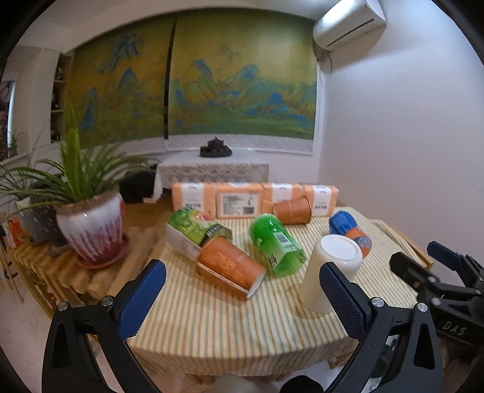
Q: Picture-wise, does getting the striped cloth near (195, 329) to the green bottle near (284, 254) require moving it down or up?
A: up
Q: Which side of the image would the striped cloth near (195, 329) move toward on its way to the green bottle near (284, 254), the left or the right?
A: right
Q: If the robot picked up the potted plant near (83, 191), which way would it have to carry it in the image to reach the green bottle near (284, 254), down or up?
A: down
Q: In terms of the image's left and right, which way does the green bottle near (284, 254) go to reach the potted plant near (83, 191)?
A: left
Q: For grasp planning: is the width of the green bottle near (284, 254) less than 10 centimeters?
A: Yes.
